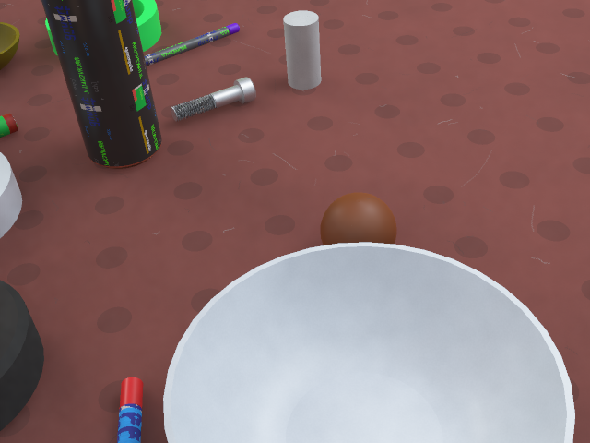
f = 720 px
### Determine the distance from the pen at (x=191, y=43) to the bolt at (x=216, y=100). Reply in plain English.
4.4 inches or so.

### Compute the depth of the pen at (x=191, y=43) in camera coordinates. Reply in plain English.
Around 24.7 inches.

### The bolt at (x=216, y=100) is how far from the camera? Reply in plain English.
Close to 21.3 inches.

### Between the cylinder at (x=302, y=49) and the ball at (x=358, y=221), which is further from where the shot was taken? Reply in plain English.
Probably the cylinder.

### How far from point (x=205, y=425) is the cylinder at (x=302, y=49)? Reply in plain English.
12.8 inches

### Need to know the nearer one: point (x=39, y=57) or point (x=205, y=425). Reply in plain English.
I'd say point (x=205, y=425).

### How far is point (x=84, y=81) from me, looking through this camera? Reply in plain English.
Somewhere near 17.9 inches.

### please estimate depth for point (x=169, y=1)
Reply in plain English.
Its depth is about 28.1 inches.

